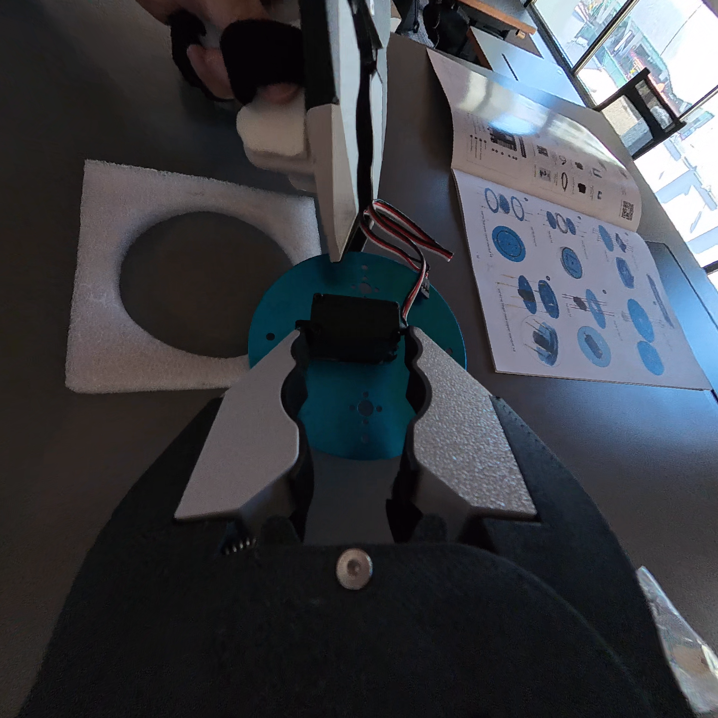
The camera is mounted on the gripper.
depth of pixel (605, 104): 1731 mm
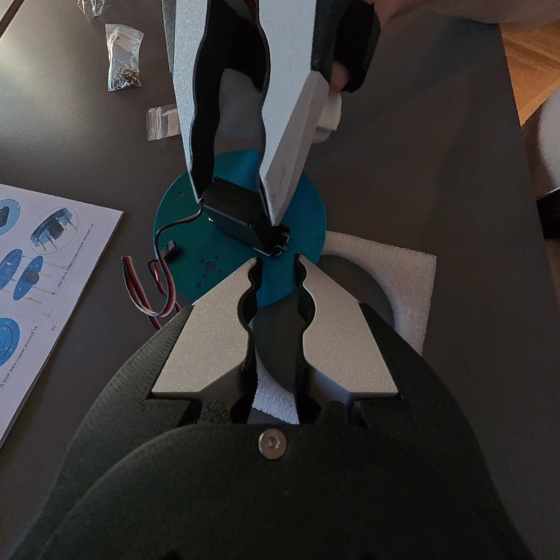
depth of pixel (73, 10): 308 mm
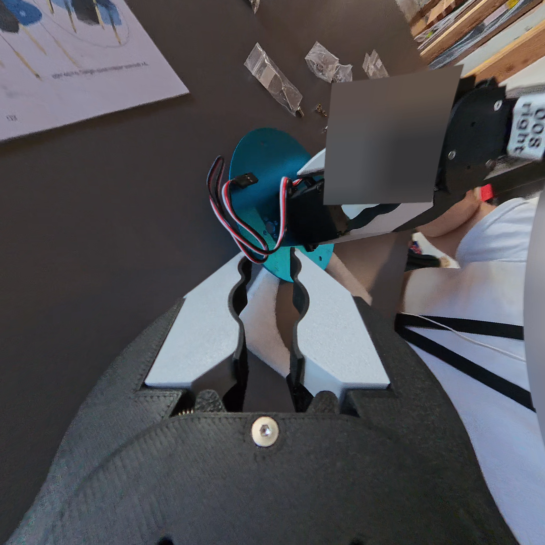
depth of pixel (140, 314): 124 mm
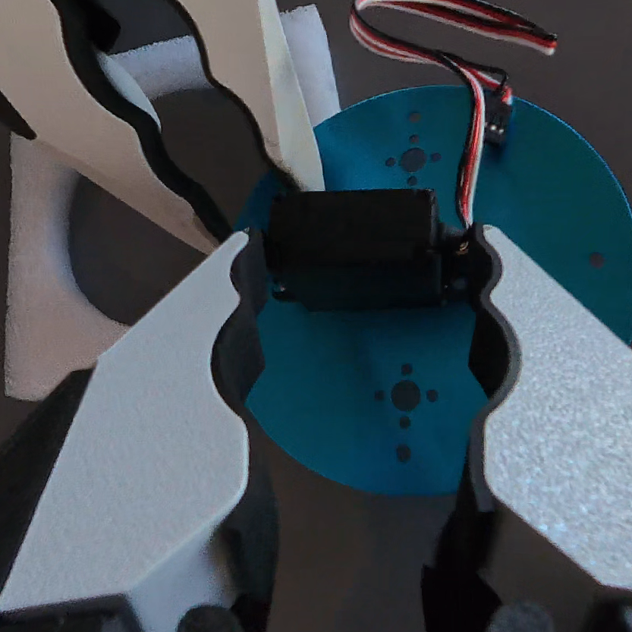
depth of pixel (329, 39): 220 mm
